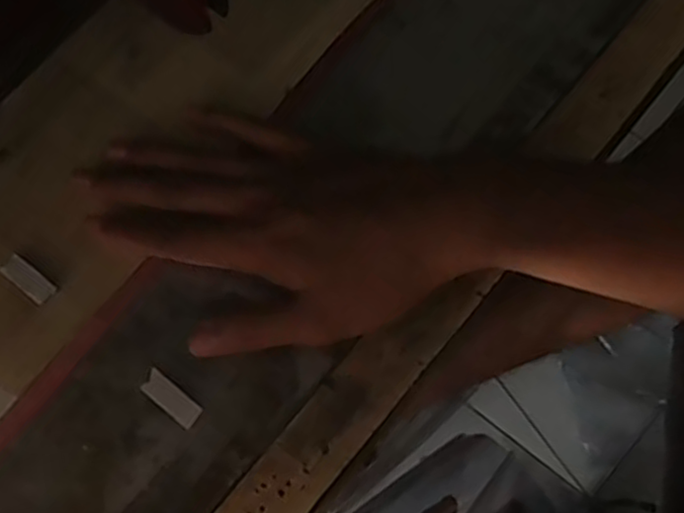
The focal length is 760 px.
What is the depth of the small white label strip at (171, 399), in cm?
35.6
